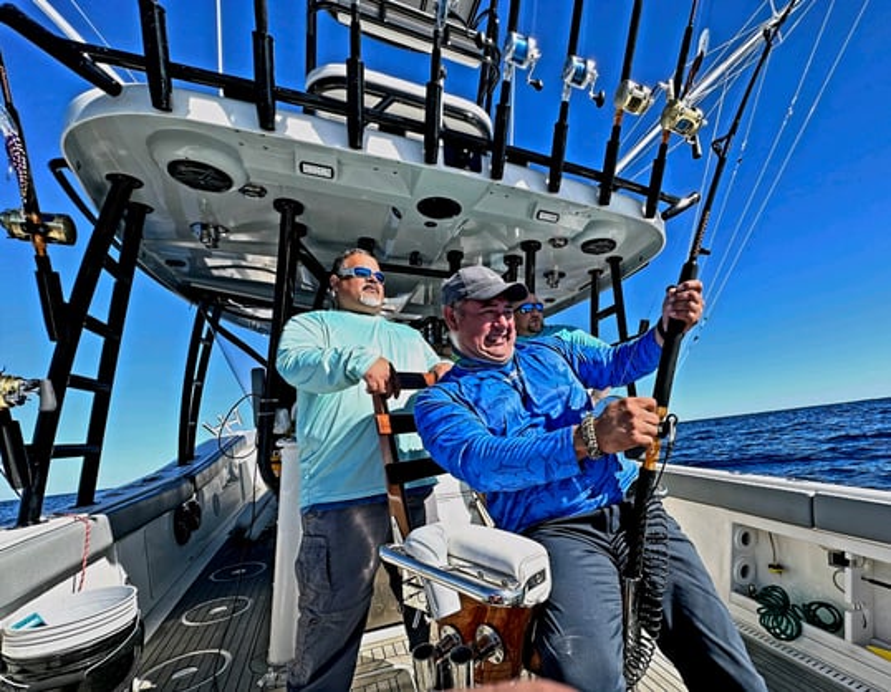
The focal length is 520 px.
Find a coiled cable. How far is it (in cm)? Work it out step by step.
Location: (794, 615)
Endpoints: (759, 608), (843, 621)
Size in the image = sqrt((843 - 759)^2 + (621 - 608)^2) = 85 px
Real size ≈ 33.2 cm
Depth = focal length * real size / size in the image = 520 * 33.2 / 85 = 203.1 cm
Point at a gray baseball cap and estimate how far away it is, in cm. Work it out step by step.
Location: (481, 285)
Endpoints: (443, 285), (525, 287)
Size in the image = sqrt((525 - 443)^2 + (287 - 285)^2) = 82 px
Real size ≈ 22.0 cm
Depth = focal length * real size / size in the image = 520 * 22.0 / 82 = 139.5 cm
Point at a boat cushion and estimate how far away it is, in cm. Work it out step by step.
Location: (482, 557)
Endpoints: (406, 538), (549, 573)
Size in the image = sqrt((549 - 406)^2 + (573 - 538)^2) = 147 px
Real size ≈ 29.8 cm
Depth = focal length * real size / size in the image = 520 * 29.8 / 147 = 105.4 cm
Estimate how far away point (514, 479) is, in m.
1.14
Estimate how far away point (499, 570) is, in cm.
99.9
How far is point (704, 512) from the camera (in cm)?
240.6
